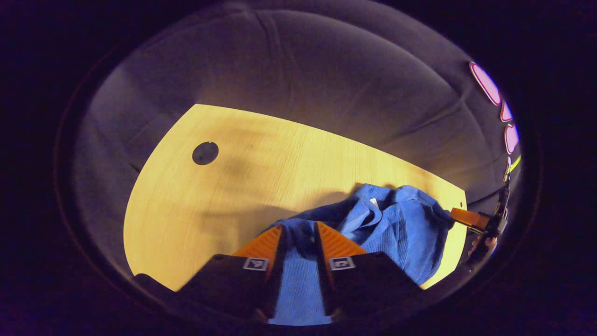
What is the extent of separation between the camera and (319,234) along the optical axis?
11.9cm

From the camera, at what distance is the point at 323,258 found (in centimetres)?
8.3

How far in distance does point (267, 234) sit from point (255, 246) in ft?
0.074

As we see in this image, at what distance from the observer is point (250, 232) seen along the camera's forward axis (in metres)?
0.224

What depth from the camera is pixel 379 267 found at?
2.34 inches

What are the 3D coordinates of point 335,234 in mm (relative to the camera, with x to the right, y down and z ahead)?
(32, 61, 117)

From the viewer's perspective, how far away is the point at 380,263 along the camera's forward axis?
0.063 metres

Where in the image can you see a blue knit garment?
(400, 228)

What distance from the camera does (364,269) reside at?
0.061 meters

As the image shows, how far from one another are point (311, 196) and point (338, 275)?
0.682 feet

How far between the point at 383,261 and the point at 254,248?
0.090 metres

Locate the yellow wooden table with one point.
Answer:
(210, 201)

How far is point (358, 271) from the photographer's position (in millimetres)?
60

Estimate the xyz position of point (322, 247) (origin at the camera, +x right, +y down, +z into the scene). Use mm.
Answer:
(18, 64, 97)

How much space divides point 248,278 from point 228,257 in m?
0.025

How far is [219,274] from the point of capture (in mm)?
55
